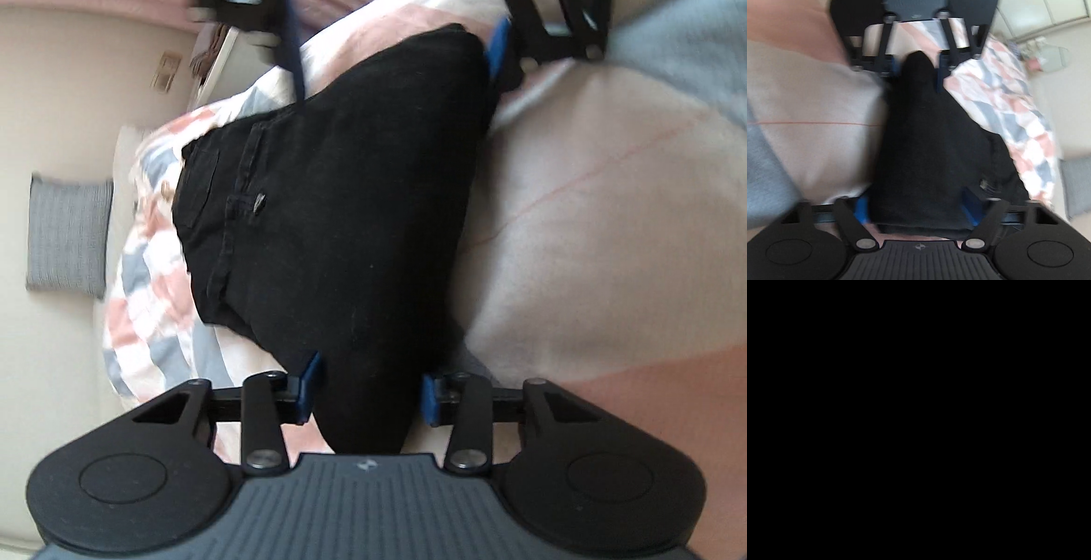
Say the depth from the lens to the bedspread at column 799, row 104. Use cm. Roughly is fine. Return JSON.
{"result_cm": 11}
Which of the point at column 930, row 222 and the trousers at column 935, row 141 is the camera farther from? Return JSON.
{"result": "trousers at column 935, row 141"}
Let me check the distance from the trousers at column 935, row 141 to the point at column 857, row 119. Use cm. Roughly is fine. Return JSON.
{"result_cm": 8}
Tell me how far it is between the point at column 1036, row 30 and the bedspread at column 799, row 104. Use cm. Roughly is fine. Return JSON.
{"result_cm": 253}
